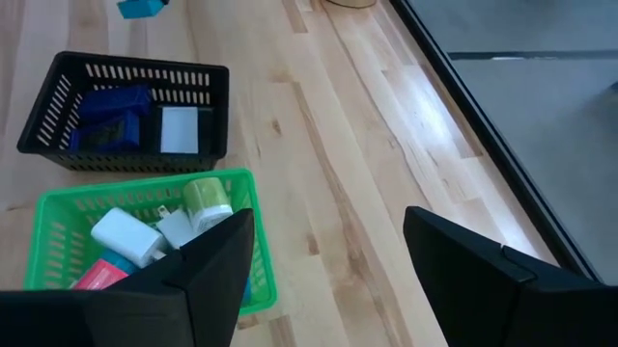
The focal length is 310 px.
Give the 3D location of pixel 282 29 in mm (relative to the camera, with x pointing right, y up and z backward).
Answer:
(-37, 209, -460)

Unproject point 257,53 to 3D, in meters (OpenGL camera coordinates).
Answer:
(-0.068, 0.159, -0.422)

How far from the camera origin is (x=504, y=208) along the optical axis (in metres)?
0.383

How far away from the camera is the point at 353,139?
0.385 metres

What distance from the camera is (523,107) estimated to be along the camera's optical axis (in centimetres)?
198.4

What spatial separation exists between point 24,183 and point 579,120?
271.6 cm

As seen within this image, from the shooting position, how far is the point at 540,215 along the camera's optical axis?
374 millimetres

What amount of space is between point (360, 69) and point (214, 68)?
0.723 feet

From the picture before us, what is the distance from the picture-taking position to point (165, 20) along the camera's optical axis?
417 millimetres

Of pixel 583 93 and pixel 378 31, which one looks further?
pixel 583 93

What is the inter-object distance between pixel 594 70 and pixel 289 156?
3.110 m

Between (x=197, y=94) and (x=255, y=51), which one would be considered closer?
(x=197, y=94)

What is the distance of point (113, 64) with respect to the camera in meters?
0.303

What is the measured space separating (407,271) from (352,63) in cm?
29.7

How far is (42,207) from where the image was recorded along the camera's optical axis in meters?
0.217

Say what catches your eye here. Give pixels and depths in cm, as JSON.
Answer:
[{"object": "white block", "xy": [179, 129], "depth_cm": 31.7}, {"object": "black basket", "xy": [126, 110], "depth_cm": 29.9}]

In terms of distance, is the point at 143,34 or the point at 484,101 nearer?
the point at 143,34

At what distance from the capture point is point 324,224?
1.052ft
